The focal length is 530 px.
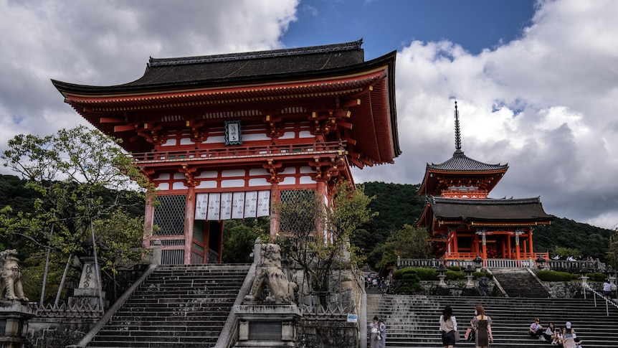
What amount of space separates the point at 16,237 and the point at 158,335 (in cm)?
2906

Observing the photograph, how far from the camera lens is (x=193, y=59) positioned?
30812 millimetres

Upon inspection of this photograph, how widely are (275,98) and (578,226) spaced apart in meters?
68.2

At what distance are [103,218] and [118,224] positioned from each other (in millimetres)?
3032

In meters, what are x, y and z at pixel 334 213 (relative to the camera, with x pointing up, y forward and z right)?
(-1.50, 20.25, 0.97)

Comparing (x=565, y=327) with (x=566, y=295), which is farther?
(x=566, y=295)

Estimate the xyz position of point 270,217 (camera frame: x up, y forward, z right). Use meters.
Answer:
(-1.89, 23.44, -1.69)

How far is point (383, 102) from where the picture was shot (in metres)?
24.5

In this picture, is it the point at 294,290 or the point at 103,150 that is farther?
the point at 103,150

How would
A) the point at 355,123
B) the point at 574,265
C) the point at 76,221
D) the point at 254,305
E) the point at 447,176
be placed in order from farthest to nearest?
the point at 447,176 → the point at 574,265 → the point at 355,123 → the point at 76,221 → the point at 254,305

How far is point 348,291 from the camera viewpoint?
1952 centimetres

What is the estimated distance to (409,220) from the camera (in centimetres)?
7375

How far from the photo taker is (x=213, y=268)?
2014cm

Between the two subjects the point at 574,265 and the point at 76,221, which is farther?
the point at 574,265

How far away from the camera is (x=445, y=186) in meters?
47.4

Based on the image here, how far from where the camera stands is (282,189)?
936 inches

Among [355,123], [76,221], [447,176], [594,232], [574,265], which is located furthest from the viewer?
[594,232]

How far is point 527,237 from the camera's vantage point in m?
41.6

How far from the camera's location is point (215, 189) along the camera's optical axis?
2439cm

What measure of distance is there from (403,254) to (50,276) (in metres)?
25.3

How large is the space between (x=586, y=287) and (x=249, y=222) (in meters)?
31.4

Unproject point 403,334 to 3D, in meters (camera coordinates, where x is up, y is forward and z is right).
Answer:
(-5.78, 19.25, 3.41)

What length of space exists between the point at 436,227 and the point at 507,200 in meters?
5.85
